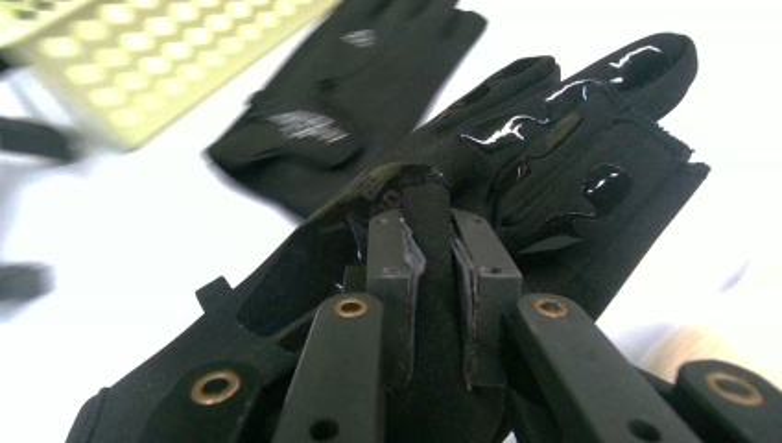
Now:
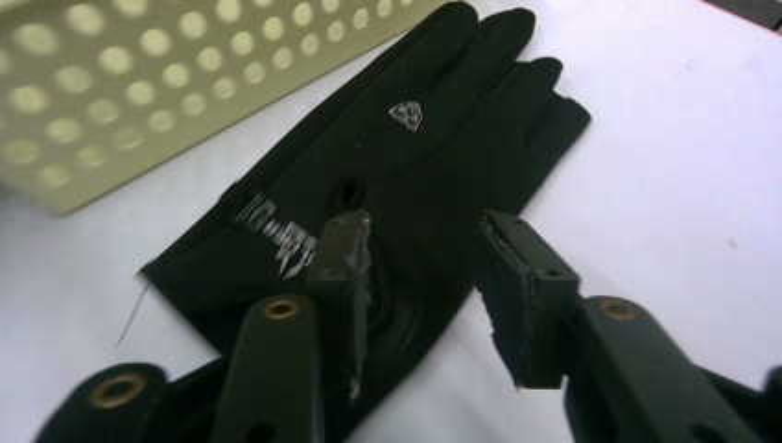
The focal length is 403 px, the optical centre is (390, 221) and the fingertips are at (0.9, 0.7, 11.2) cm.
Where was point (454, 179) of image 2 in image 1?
[393, 72]
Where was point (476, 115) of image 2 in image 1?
[404, 31]
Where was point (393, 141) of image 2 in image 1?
[352, 54]
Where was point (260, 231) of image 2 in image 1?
[277, 118]
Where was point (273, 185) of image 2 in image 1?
[284, 90]
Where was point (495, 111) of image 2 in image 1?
[417, 26]
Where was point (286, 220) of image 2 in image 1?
[294, 108]
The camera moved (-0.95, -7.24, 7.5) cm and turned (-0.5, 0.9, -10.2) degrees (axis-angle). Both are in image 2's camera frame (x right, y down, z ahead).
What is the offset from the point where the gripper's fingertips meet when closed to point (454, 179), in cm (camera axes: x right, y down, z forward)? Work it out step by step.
In image 1: (393, 72)
Lens distortion: small
With the camera's turn undone = (393, 72) rotated by (0.5, -0.9, 10.2) degrees = (413, 70)
Shift in y = 70 - 179 = -109 px
Pixels from centre = 70 - 221 = -151 px
Depth = (focal length · move down - pixels from centre · move ahead) / shift = (403 · (-7.24) - (-151) · 7.5) / (-109) = (-2917.72 - (-1132.5)) / (-109) = -1785.22 / (-109) = 16.4 cm
Right of the camera = (x - centre x) · depth / focal length = (454 - 390) · 16.4 / 403 = 2.6 cm
Down from the camera = (y - centre y) · depth / focal length = (179 - 221) · 16.4 / 403 = -1.7 cm
Offset = (right, down, depth) - fingertips = (2.6, -1.7, 16.4) - (0.9, 0.7, 11.2) = (1.7, -2.4, 5.2) cm
If I closed now, would that point be between the fingertips? no
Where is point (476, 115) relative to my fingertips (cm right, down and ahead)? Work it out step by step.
In image 1: (404, 31)
Lens distortion: small
With the camera's turn undone = (404, 31) rotated by (0.5, -0.9, 10.2) degrees = (432, 32)
Shift in y = 32 - 115 = -83 px
Pixels from centre = 32 - 221 = -189 px
Depth = (focal length · move down - pixels from centre · move ahead) / shift = (403 · (-7.24) - (-189) · 7.5) / (-83) = (-2917.72 - (-1417.5)) / (-83) = -1500.22 / (-83) = 18.1 cm
Right of the camera = (x - centre x) · depth / focal length = (476 - 390) · 18.1 / 403 = 3.9 cm
Down from the camera = (y - centre y) · depth / focal length = (115 - 221) · 18.1 / 403 = -4.8 cm
Offset = (right, down, depth) - fingertips = (3.9, -4.8, 18.1) - (0.9, 0.7, 11.2) = (3.0, -5.5, 6.9) cm
If I closed now, would that point be between the fingertips? no
